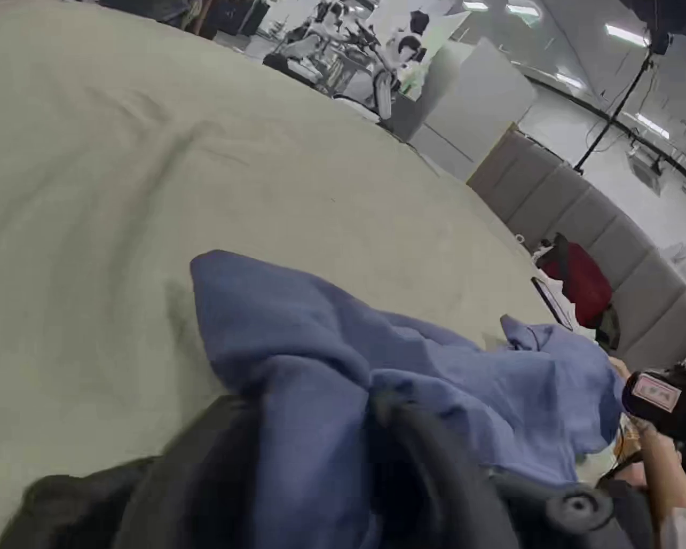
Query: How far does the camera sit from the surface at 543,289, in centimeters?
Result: Its depth is about 65.9 centimeters.
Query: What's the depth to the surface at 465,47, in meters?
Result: It's 2.565 meters away.
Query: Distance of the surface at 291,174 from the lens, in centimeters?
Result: About 27.1 centimeters.
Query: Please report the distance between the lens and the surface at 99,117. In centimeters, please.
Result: That's 15.8 centimeters.
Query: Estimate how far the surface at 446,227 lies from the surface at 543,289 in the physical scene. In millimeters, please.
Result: Somewhere around 396 millimeters.
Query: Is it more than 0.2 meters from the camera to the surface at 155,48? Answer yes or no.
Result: yes
